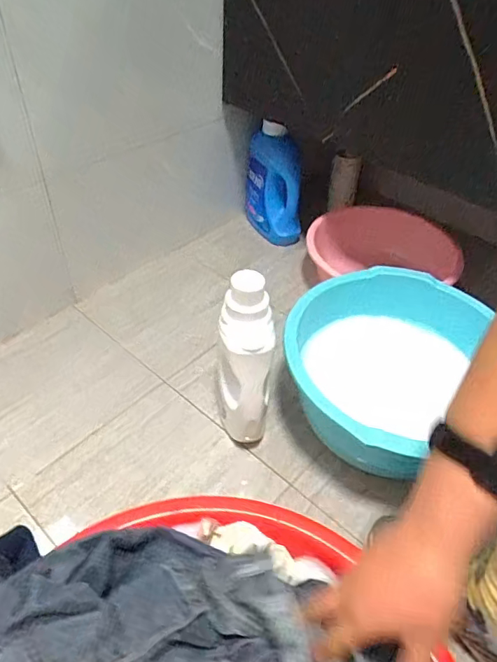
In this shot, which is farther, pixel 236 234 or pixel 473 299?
pixel 236 234

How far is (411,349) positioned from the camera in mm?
904

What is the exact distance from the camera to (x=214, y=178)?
3.677ft

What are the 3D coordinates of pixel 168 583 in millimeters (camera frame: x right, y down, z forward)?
(-66, 207, 396)

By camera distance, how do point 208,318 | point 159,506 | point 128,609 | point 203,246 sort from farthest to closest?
point 203,246, point 208,318, point 159,506, point 128,609

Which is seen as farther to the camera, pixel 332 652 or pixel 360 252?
pixel 360 252

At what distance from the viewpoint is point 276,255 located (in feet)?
3.750

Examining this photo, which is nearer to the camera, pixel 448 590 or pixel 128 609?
pixel 448 590

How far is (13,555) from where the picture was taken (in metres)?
0.456

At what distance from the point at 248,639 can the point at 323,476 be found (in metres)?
0.386

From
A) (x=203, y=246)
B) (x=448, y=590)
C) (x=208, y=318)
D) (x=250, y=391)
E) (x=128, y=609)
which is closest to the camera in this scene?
(x=448, y=590)

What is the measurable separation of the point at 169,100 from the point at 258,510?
851mm

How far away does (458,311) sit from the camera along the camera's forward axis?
2.734 feet

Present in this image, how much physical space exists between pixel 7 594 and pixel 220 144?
3.084 ft

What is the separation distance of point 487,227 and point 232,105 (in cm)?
64.4

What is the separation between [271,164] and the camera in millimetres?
1102

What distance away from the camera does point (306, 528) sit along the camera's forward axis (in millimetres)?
519

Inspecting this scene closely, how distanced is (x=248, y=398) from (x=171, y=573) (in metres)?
0.333

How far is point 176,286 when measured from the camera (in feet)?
3.466

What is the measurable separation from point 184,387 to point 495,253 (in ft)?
2.751

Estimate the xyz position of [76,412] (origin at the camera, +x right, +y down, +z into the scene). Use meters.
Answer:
(-0.290, 0.138, 0.817)

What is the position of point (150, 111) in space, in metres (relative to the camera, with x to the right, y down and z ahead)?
(-0.213, -0.475, 1.048)

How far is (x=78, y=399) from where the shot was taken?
83.5 centimetres
